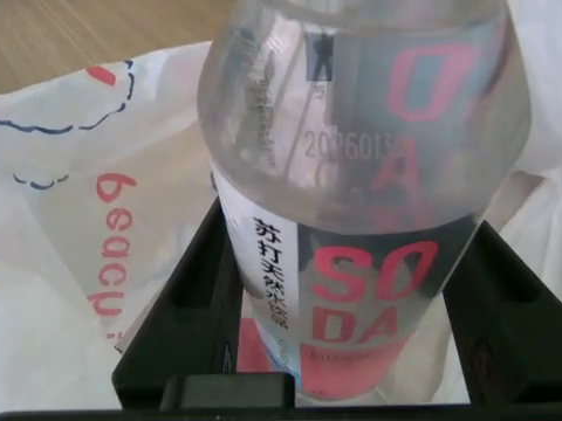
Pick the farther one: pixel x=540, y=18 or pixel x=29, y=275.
pixel x=540, y=18
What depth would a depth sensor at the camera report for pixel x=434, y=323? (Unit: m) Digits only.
0.185
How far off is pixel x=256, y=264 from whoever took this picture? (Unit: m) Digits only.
0.081
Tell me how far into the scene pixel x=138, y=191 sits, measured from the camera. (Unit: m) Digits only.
0.175
